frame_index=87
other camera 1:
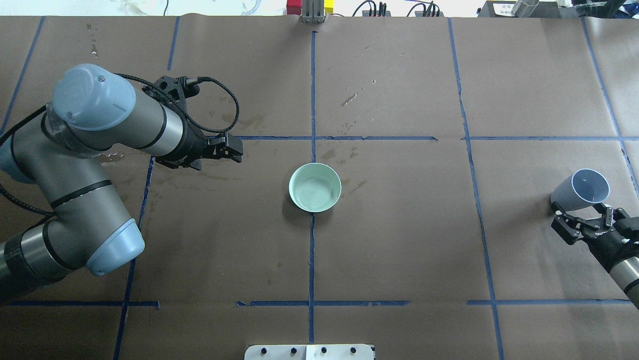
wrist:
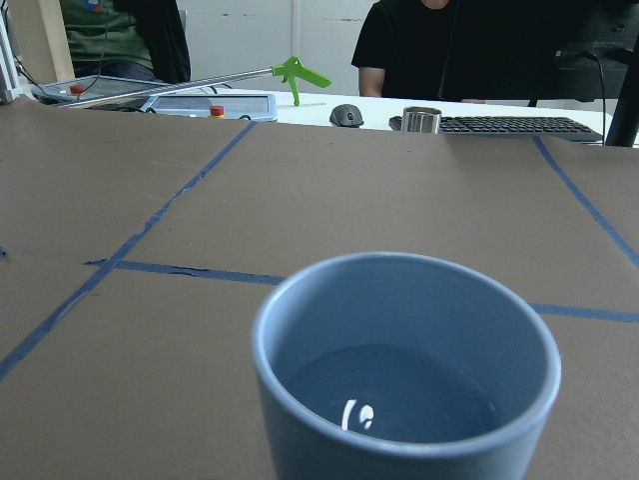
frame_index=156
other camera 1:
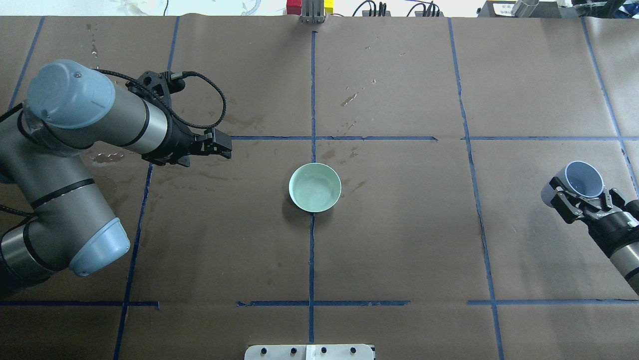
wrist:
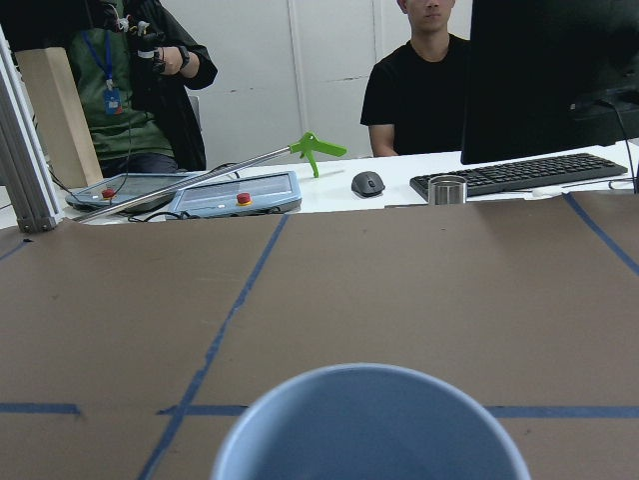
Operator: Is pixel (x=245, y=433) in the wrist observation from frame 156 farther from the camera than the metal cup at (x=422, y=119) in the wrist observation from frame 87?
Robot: No
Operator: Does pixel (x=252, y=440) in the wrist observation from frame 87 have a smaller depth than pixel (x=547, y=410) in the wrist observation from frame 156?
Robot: Yes
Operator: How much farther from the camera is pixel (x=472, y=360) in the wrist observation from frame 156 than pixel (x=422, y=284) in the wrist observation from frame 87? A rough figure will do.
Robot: 8 inches
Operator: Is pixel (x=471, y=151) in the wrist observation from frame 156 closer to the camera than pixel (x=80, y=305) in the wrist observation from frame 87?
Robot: No
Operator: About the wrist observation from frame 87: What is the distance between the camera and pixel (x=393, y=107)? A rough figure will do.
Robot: About 48 inches
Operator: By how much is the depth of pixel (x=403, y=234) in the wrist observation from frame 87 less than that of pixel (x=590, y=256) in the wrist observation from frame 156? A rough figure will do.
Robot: 4 inches
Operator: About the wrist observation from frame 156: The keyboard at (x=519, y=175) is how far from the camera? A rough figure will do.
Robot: About 39 inches
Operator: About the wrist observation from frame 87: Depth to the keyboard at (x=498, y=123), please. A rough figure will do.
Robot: About 41 inches
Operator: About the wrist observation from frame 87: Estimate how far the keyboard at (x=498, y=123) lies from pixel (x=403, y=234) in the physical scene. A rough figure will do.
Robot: About 30 inches
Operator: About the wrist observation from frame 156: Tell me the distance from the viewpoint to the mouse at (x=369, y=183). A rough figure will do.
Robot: About 41 inches
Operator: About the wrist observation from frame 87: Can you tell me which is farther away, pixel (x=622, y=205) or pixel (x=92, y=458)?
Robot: Pixel (x=622, y=205)
